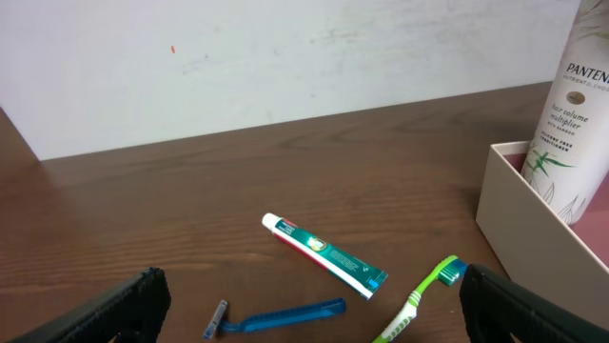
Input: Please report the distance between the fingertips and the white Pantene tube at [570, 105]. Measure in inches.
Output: The white Pantene tube at [570, 105] is 9 inches away.
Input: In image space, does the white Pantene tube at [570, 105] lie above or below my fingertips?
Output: In the shot, the white Pantene tube at [570, 105] is above the fingertips.
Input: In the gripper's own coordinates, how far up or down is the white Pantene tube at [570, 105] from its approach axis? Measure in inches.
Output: The TCP, moving up or down in gripper coordinates to center on the white Pantene tube at [570, 105], needs to go 1 inch up.
